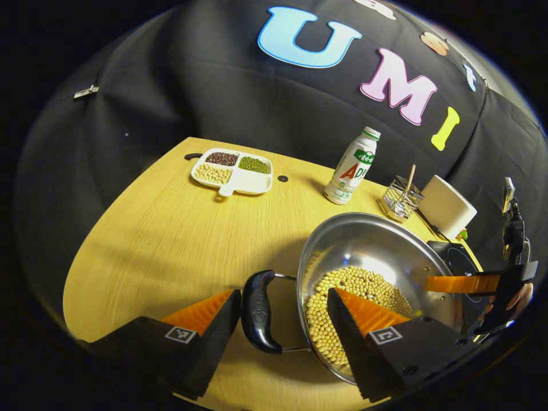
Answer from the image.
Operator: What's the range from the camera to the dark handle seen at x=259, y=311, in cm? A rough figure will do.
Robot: 10 cm.
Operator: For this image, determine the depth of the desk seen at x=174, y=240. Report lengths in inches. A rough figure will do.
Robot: 8 in.
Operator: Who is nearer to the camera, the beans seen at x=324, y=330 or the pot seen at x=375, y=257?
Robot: The beans.
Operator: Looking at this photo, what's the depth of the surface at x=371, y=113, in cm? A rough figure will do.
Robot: 53 cm.
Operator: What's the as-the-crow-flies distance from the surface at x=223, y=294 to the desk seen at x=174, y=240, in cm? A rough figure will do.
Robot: 12 cm.
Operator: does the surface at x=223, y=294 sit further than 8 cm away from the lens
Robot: Yes.
